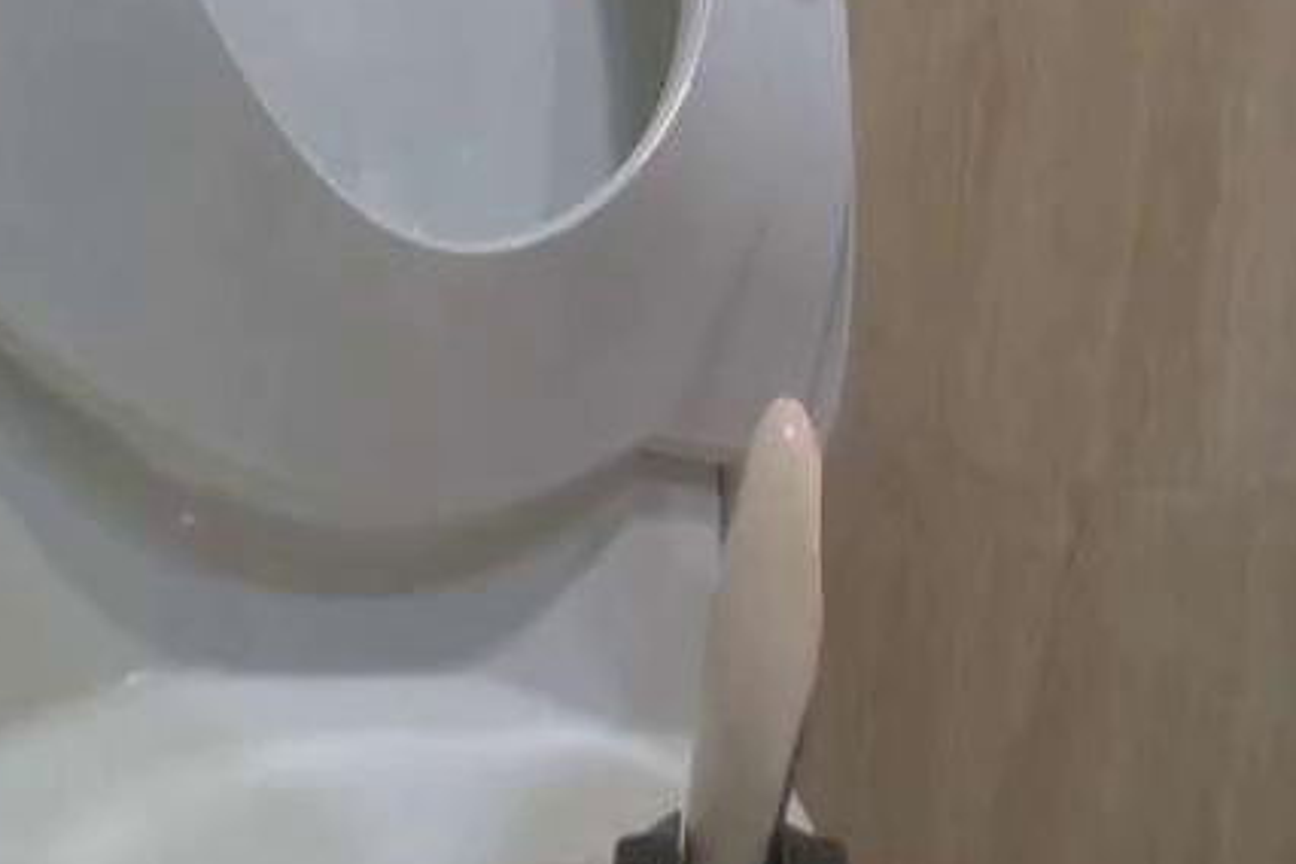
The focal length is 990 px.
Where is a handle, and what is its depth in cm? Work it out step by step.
Pixel: (762, 640)
Opposite edges: (702, 682), (811, 696)
Span in the image = sqrt((811 - 702)^2 + (696 - 682)^2) = 110 px
True span: about 2.1 cm
Depth = focal length * true span / span in the image = 990 * 2.1 / 110 = 18.9 cm
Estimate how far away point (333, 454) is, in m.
0.293
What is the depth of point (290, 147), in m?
0.261
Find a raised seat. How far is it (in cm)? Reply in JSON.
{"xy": [317, 397], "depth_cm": 28.4}
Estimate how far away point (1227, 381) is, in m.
0.605
